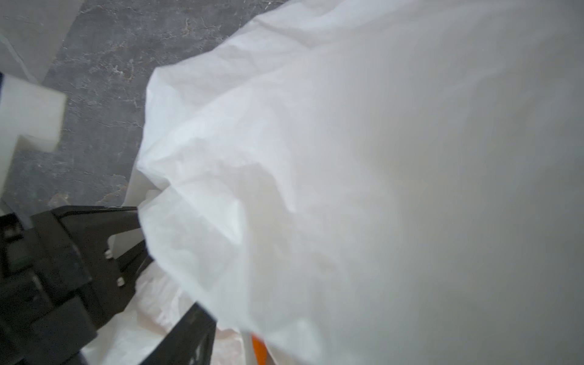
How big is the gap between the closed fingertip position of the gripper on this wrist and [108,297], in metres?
0.10

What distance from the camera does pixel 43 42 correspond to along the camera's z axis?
0.34 m

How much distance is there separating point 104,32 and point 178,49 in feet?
0.45

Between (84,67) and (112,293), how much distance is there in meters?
0.32

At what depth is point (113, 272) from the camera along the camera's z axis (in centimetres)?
12.7

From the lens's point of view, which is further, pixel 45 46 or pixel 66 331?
pixel 45 46

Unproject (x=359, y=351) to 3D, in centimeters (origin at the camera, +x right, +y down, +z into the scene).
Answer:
(3.1, 6.2, 8.0)

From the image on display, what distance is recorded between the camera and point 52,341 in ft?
0.30

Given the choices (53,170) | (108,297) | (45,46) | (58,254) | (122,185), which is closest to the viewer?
(58,254)

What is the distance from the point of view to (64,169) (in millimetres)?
269

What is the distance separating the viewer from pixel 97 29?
0.29 m

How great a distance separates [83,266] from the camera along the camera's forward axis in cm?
9.8

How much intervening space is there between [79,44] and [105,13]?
57mm

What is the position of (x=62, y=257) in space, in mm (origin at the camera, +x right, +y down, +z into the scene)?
(-98, 32, 92)

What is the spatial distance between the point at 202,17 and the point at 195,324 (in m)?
0.29

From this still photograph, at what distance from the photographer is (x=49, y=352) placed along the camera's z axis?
9.1 centimetres

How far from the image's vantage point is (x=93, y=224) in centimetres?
11.8

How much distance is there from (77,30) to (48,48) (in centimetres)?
10.6

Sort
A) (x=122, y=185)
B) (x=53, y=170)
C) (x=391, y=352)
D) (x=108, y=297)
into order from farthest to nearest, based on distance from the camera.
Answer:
(x=53, y=170)
(x=122, y=185)
(x=108, y=297)
(x=391, y=352)

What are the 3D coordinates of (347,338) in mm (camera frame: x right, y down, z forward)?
(45, 97, 135)

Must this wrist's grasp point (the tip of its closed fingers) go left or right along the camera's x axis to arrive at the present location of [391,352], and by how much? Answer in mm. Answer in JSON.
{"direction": "right", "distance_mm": 34}

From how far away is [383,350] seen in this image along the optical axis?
0.06 meters

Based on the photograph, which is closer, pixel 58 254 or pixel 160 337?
pixel 58 254

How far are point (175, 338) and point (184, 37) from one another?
11.28 inches

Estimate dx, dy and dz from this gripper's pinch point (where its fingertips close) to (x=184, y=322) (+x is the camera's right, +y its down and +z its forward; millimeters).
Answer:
(-32, -4, -23)

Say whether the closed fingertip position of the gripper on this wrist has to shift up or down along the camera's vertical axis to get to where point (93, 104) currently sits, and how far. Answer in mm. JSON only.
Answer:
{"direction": "up", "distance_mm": 147}

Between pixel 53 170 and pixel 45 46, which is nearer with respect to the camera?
pixel 53 170
